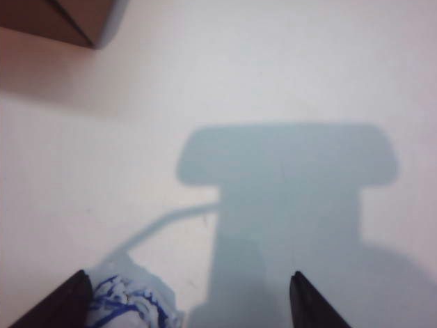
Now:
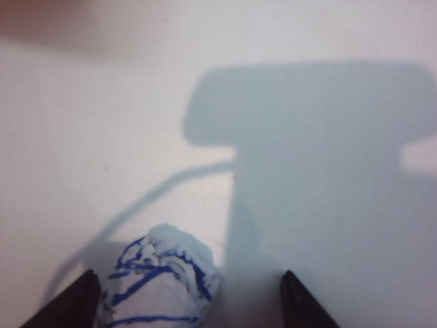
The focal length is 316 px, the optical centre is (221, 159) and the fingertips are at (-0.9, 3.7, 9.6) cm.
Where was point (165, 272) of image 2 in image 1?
[132, 310]
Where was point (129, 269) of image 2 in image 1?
[99, 304]
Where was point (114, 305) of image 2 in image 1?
out of view
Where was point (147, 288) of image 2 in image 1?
[113, 324]
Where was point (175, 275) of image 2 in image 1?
[139, 314]
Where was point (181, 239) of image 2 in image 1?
[150, 281]
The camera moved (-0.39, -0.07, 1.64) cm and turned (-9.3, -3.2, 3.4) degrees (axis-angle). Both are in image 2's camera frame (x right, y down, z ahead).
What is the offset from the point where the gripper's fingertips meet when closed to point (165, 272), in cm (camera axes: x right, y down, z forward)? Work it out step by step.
Same point in image 1: (132, 310)
Lens distortion: small
With the camera's turn undone = (132, 310) rotated by (9.3, 3.2, -3.4) degrees = (163, 254)
Shift in y = 254 - 272 = -18 px
Pixels from centre = 254 - 159 = 95 px
Depth = (focal length · move down - pixels from centre · move ahead) / shift = (316 · (-0.07) - 95 · 1.64) / (-18) = (-22.12 - 155.8) / (-18) = -177.92 / (-18) = 9.9 cm
Right of the camera = (x - centre x) · depth / focal length = (165 - 221) · 9.9 / 316 = -1.8 cm
Down from the camera = (y - centre y) · depth / focal length = (272 - 159) · 9.9 / 316 = 3.5 cm
From the fingertips = (right, down, depth) - fingertips = (-1.8, 3.5, 9.9) - (-0.9, 3.7, 9.6) = (-0.9, -0.2, 0.3) cm
Between the fingers? yes
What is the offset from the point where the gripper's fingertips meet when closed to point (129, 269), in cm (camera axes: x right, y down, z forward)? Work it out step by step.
Same point in image 1: (99, 304)
Lens distortion: small
With the camera's turn undone = (99, 304) rotated by (9.3, 3.2, -3.4) degrees = (132, 250)
Shift in y = 250 - 269 = -19 px
Pixels from centre = 250 - 159 = 91 px
Depth = (focal length · move down - pixels from centre · move ahead) / shift = (316 · (-0.07) - 91 · 1.64) / (-19) = (-22.12 - 149.24) / (-19) = -171.36 / (-19) = 9.0 cm
Right of the camera = (x - centre x) · depth / focal length = (129 - 221) · 9.0 / 316 = -2.6 cm
Down from the camera = (y - centre y) · depth / focal length = (269 - 159) · 9.0 / 316 = 3.1 cm
From the fingertips = (right, down, depth) - fingertips = (-2.6, 3.1, 9.0) - (-0.9, 3.7, 9.6) = (-1.7, -0.6, -0.6) cm
Between the fingers? yes
